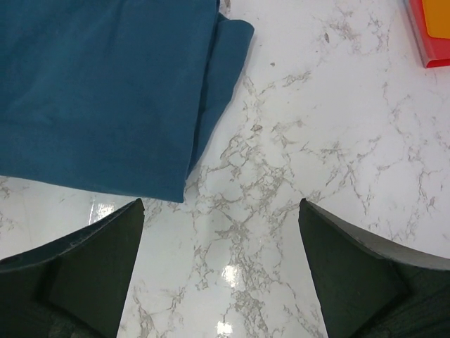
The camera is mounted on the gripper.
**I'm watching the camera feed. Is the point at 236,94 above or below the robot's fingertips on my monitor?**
The point at 236,94 appears above the robot's fingertips in the 2D image.

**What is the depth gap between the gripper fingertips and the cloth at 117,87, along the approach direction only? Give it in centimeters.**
That'd be 15.6 cm.

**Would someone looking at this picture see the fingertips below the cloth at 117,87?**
Yes.

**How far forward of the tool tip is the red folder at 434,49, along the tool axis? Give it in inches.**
Still 9.3 in.

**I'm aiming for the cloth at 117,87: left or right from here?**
Left.

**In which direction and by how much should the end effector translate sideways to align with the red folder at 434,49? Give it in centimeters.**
Maybe 25.5 cm right.

